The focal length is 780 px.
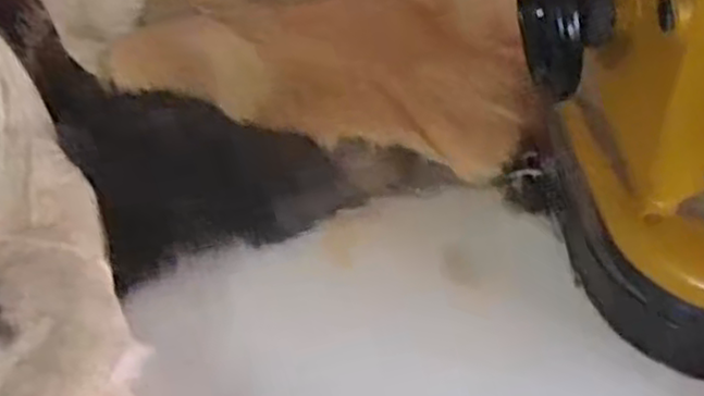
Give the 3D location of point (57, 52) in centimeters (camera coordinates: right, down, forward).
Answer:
(-22.5, -10.8, 66.0)

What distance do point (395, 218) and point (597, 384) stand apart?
0.584 feet

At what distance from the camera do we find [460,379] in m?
0.48

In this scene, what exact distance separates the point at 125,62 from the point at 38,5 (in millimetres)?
110

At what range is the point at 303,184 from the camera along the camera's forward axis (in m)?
0.57

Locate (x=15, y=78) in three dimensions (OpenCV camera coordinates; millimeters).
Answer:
(-246, -84, 633)

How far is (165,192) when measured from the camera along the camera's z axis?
573 mm

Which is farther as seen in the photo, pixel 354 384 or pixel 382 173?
pixel 382 173

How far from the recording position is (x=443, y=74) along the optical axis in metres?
0.56

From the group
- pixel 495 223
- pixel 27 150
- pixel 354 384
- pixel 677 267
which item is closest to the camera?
pixel 677 267

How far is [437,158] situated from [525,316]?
13.0 centimetres

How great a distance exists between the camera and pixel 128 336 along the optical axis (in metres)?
0.51

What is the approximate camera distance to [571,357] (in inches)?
18.48

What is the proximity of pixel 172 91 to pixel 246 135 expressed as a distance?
6.8 cm

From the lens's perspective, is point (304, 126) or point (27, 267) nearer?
point (27, 267)

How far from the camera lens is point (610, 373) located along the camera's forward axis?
1.496 feet

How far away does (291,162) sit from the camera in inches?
22.44

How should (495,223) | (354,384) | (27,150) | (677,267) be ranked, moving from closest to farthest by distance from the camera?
(677,267), (354,384), (495,223), (27,150)

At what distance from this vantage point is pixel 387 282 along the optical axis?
51.0cm

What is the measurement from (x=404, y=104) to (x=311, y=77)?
0.07 m

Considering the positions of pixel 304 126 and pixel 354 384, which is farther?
pixel 304 126

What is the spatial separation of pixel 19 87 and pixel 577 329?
0.45 m

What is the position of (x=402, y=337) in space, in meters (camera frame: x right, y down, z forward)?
(0.034, 0.091, 0.491)
